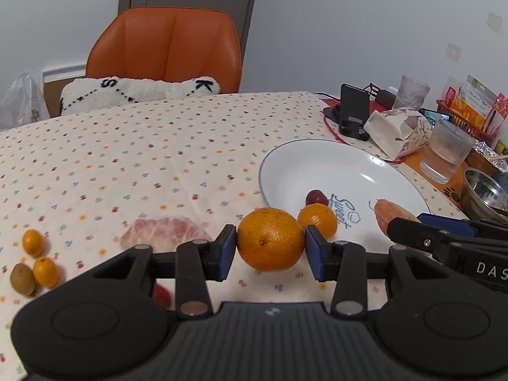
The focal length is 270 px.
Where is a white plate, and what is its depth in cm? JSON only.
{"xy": [350, 176], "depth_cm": 35.1}
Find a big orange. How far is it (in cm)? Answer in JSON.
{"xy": [269, 235], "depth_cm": 14.2}
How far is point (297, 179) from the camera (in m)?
0.321
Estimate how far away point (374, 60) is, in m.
0.980
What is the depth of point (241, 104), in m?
0.508
